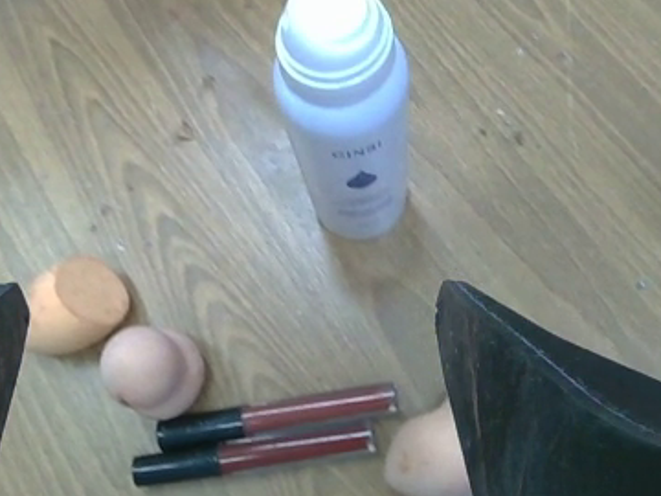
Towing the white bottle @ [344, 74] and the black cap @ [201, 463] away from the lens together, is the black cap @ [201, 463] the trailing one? no
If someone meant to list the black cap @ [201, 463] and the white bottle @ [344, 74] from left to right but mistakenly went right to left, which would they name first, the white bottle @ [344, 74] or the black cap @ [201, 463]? the white bottle
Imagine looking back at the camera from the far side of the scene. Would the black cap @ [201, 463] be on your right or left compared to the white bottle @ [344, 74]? right
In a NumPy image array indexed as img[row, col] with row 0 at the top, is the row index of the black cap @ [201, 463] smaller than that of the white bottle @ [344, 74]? no
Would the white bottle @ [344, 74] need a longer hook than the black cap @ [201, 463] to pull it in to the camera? no
